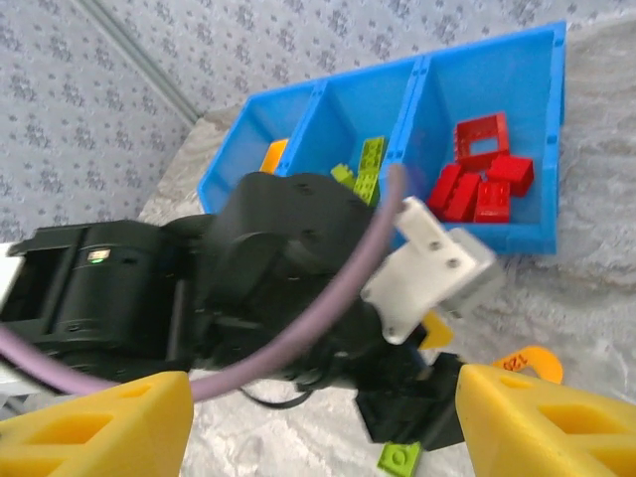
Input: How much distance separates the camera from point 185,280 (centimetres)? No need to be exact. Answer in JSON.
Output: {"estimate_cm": 20}
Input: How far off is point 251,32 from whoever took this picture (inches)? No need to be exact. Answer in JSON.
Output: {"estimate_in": 30}
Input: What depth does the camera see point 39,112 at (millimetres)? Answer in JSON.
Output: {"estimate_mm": 734}
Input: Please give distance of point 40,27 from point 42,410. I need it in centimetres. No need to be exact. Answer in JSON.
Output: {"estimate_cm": 93}
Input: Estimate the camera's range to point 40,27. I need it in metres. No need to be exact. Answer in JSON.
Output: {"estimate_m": 0.73}
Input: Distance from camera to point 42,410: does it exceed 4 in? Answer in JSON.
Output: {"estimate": false}
